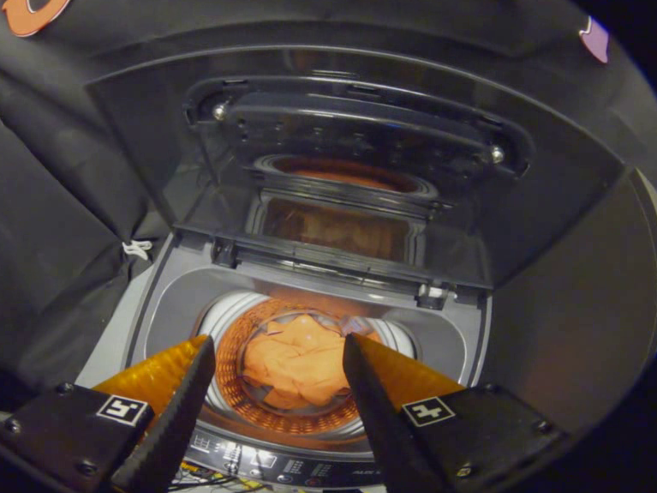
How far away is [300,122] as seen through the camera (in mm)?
124

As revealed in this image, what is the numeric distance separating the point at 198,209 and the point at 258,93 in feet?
0.442

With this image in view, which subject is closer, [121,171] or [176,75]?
[176,75]

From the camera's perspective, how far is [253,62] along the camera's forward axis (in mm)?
99

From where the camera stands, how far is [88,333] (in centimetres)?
68.5

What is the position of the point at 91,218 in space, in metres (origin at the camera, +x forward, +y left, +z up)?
(0.647, 0.764, 0.094)

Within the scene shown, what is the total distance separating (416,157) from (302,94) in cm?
6.8

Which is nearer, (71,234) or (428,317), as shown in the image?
(428,317)

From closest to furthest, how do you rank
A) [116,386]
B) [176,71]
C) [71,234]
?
[116,386] < [176,71] < [71,234]

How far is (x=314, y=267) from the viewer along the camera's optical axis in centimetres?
25.7

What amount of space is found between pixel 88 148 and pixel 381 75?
79.0 centimetres

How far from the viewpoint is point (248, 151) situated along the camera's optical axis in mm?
148

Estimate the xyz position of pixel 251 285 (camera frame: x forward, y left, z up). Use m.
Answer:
(0.273, 0.078, -0.047)

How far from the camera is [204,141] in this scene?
0.482 feet

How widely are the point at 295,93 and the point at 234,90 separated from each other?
0.109ft

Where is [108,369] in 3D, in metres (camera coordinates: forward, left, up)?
(0.611, 0.707, -0.502)

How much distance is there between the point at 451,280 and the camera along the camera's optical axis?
240mm

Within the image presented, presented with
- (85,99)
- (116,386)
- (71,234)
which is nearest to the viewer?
(116,386)

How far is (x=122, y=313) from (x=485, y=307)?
1.016 meters

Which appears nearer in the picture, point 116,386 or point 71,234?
point 116,386

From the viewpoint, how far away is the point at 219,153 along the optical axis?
0.505 ft

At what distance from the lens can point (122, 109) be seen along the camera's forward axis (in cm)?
12.3

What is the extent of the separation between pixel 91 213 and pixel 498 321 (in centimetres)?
102.2
